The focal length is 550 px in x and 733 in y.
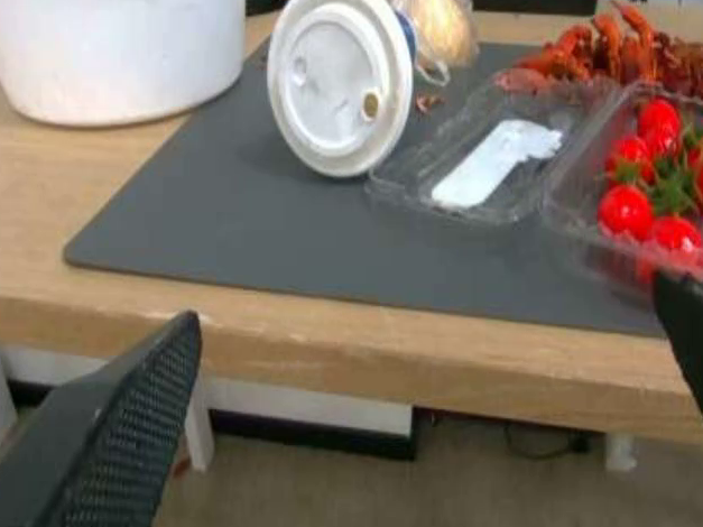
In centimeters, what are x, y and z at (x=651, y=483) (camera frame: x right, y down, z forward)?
(65.7, 36.1, 116.1)

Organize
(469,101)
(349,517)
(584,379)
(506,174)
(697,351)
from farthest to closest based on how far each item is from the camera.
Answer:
1. (349,517)
2. (469,101)
3. (506,174)
4. (584,379)
5. (697,351)

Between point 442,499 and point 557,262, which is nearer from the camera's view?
point 557,262

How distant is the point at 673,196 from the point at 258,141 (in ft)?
0.87

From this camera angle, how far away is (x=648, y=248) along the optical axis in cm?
23.0

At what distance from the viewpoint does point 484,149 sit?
36.8 centimetres

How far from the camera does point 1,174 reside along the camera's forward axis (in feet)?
1.21

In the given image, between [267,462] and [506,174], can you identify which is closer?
[506,174]

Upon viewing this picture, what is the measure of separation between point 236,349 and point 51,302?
0.312 feet

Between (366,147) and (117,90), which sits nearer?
(366,147)

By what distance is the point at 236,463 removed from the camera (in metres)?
1.22

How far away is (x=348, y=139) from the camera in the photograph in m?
0.33

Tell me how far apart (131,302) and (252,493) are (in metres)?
0.96

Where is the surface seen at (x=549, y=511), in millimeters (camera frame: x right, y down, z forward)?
(413, 387, 1117)

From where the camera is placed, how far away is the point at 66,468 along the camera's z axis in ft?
0.25

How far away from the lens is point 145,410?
9.6 cm

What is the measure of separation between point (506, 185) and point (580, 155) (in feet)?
0.16

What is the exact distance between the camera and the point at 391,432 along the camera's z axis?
121.1 centimetres

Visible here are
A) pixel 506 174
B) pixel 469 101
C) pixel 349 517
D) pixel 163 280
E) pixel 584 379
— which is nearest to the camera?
pixel 584 379

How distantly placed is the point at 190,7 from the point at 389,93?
17.3 cm

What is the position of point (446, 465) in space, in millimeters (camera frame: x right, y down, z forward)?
(212, 336, 1203)

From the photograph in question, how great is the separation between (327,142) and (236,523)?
0.93 meters

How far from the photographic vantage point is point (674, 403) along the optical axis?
21.4cm
